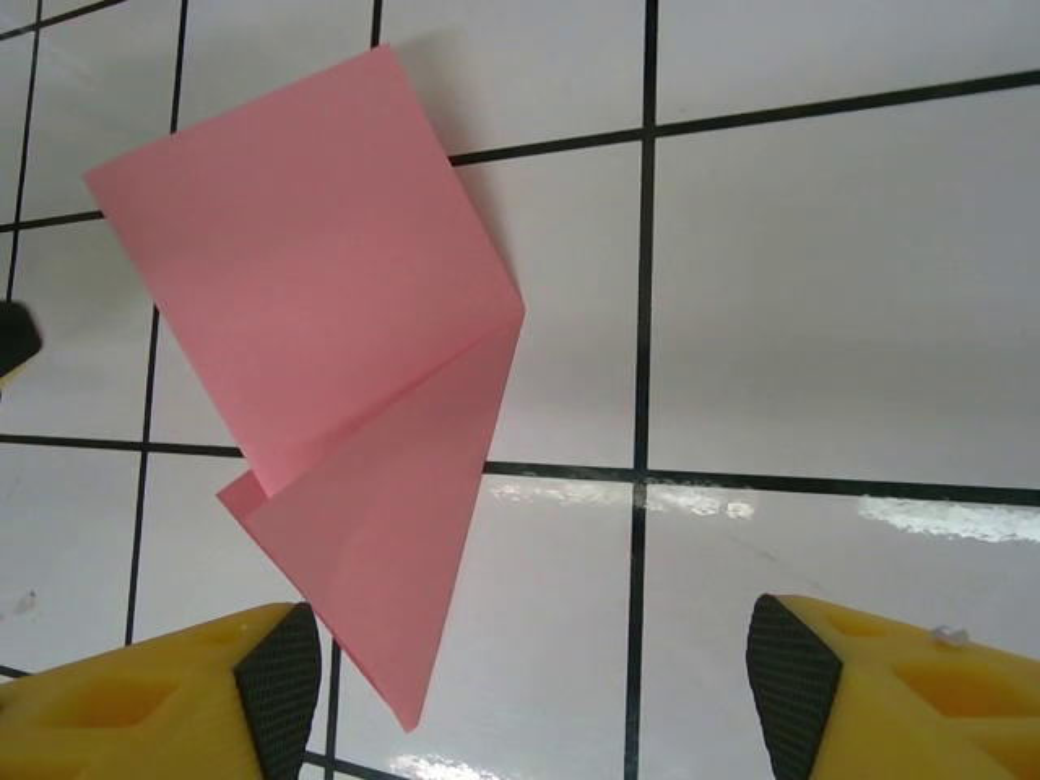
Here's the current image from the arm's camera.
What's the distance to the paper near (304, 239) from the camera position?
0.184 metres

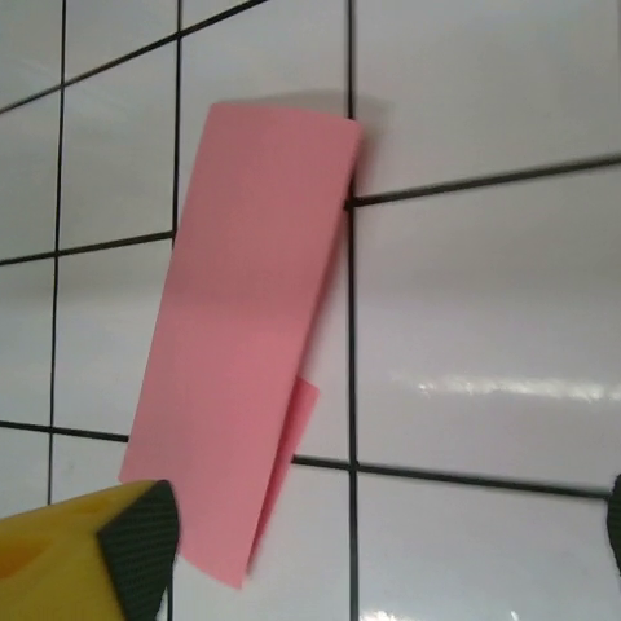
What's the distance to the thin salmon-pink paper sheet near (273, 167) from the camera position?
0.216 metres

